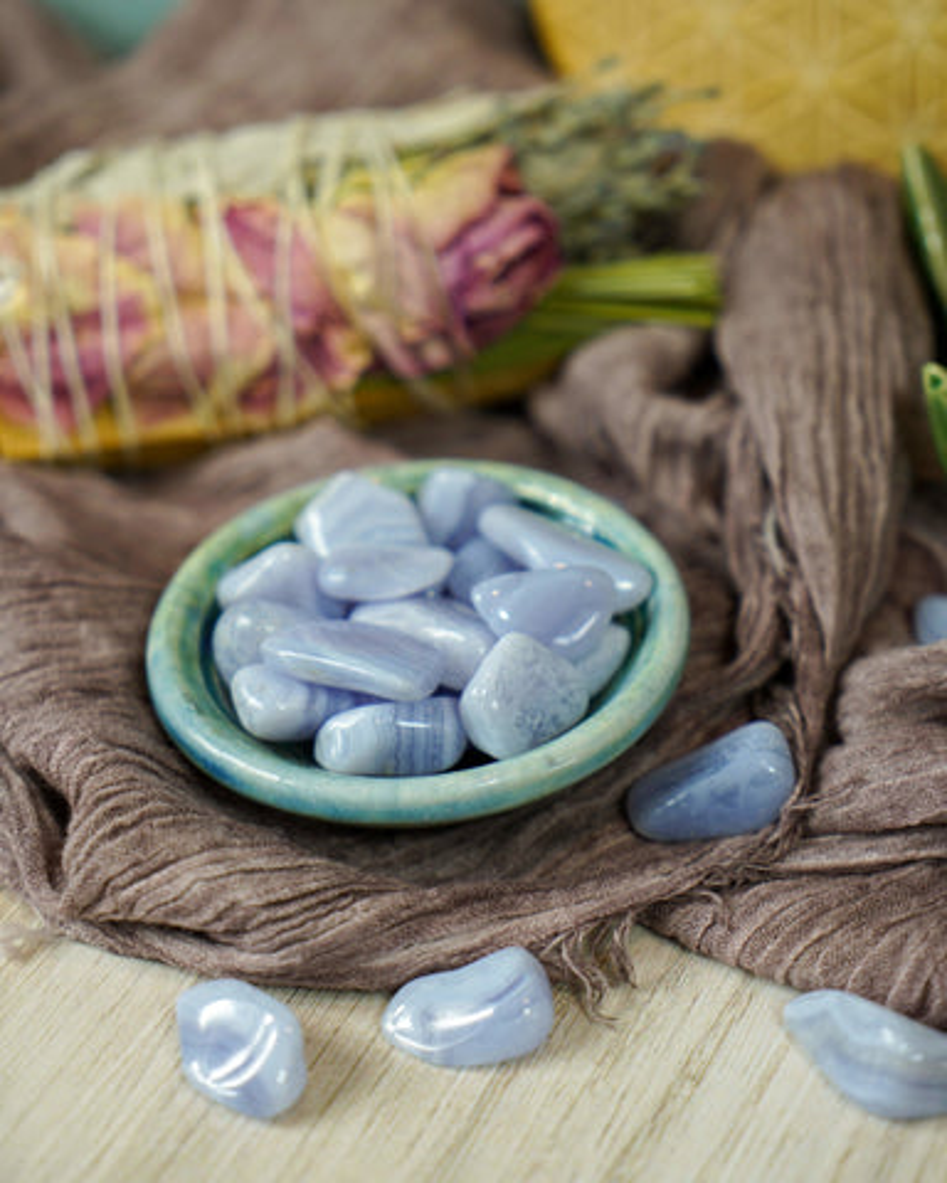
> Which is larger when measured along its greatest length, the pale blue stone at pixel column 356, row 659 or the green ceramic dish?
green ceramic dish
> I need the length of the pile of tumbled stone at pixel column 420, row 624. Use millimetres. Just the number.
69
